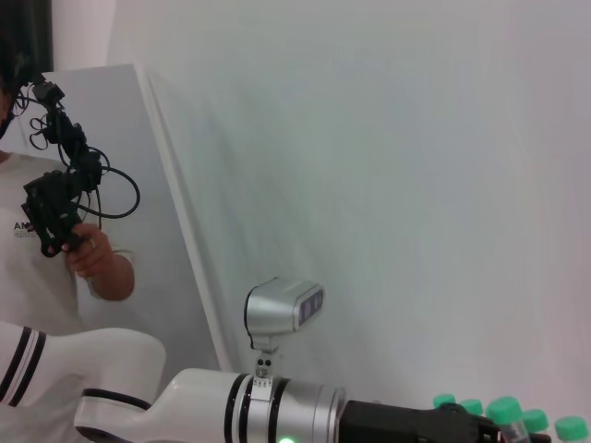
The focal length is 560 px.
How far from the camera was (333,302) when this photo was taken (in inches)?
42.78

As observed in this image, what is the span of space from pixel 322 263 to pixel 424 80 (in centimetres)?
46.8

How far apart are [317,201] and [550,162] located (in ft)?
1.74

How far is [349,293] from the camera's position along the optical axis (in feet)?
3.37

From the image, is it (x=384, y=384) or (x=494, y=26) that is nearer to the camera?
(x=494, y=26)

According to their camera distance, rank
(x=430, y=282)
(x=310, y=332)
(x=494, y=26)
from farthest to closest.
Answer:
(x=310, y=332)
(x=430, y=282)
(x=494, y=26)

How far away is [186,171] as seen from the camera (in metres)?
1.77

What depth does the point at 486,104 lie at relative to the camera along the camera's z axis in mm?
649

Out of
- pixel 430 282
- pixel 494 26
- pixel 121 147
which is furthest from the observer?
pixel 121 147

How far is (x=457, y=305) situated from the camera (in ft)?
2.51

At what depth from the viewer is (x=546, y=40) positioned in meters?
0.56

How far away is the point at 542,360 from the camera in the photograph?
0.65m

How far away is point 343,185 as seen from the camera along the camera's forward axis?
3.179ft

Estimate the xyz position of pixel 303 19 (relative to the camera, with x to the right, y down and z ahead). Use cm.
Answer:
(0.3, -34.6, 95.8)

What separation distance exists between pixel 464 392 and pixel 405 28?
1.663ft

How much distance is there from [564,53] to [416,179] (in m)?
0.28

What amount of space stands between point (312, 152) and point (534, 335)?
1.729 feet

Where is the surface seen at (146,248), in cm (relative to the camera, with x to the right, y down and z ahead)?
(-53.2, 8.8, 191.9)

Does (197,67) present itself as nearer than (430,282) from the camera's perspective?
No

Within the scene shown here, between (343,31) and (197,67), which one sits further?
(197,67)

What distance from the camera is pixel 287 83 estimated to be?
1062 mm

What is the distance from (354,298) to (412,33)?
1.571ft

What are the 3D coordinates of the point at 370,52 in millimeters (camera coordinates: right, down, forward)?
(100, -249, 818)
